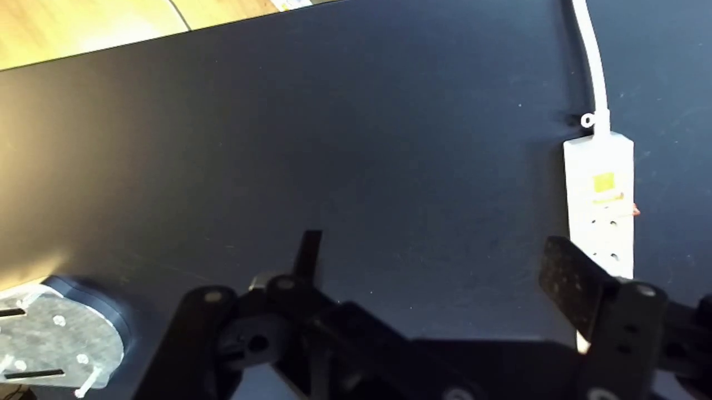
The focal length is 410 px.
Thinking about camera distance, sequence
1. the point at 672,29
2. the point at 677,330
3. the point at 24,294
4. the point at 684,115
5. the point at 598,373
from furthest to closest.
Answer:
the point at 24,294, the point at 684,115, the point at 672,29, the point at 677,330, the point at 598,373

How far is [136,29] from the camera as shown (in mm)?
1206

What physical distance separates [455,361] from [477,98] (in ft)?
1.250

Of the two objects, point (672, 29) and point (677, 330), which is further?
point (672, 29)

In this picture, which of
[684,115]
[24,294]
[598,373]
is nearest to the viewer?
[598,373]

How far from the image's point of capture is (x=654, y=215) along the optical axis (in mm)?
466

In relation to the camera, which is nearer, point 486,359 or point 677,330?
point 486,359

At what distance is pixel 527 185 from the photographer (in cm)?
45.9

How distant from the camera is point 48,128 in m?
0.471

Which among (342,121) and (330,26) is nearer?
(330,26)

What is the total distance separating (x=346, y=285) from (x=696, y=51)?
1.472 feet

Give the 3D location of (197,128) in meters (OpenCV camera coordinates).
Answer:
(-0.180, -0.083, 0.459)

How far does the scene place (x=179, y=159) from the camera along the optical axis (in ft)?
1.563

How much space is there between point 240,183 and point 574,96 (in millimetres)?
376

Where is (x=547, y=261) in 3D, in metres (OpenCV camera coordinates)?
(0.074, 0.024, 0.160)

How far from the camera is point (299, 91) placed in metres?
0.435

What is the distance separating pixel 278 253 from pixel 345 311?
0.437m

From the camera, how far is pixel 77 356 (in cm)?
59.3

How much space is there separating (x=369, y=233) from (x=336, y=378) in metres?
0.398

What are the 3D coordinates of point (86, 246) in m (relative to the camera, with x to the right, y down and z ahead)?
(-0.357, 0.058, 0.537)

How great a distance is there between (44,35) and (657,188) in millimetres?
1568

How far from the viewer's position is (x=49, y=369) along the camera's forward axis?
1.998ft

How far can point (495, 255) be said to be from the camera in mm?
500
